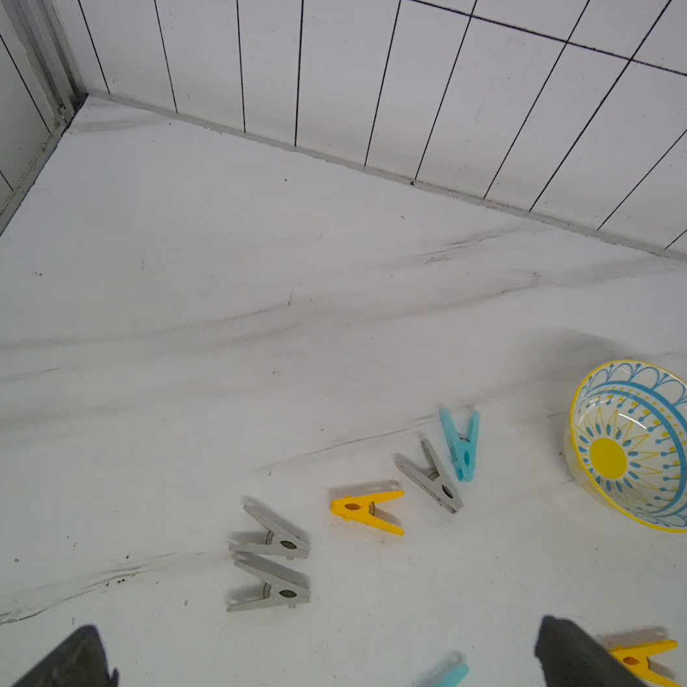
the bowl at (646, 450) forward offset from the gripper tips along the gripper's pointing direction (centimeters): 23.7
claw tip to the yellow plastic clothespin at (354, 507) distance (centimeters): 23.5
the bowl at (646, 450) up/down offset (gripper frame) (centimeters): 11.4 down
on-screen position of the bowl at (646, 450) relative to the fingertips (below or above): above
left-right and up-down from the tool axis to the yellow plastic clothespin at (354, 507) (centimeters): 3.3 to the right; 13.2 down
